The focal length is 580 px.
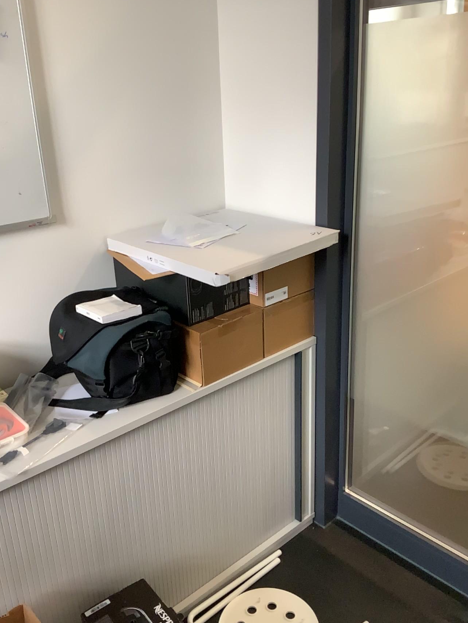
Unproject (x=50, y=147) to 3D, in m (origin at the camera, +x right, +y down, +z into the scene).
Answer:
(-0.53, -0.47, 1.63)

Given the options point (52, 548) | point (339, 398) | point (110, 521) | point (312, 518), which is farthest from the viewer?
point (312, 518)

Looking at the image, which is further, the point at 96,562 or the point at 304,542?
the point at 304,542

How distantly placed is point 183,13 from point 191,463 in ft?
4.68

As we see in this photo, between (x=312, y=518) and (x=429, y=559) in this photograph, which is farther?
(x=312, y=518)

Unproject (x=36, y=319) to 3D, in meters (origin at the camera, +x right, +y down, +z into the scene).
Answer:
(-0.60, 0.02, 1.76)

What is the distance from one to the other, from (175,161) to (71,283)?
21.6 inches

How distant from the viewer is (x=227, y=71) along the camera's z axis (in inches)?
76.9

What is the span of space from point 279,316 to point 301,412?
15.8 inches

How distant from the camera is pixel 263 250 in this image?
5.35 ft

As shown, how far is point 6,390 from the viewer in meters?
1.64

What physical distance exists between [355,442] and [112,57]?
190 centimetres

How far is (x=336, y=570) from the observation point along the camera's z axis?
203 cm

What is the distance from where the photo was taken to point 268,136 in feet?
6.26

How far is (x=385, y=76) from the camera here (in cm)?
176

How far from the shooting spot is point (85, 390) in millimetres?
1613

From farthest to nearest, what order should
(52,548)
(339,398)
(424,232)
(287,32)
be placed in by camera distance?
1. (339,398)
2. (424,232)
3. (287,32)
4. (52,548)

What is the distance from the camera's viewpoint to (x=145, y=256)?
65.5 inches

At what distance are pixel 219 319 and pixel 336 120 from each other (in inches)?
27.4

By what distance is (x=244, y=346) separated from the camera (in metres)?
1.78

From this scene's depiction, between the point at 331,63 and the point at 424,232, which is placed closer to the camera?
the point at 331,63

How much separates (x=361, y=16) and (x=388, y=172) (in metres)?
0.46

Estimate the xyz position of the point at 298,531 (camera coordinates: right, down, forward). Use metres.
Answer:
(0.24, 0.82, 2.20)
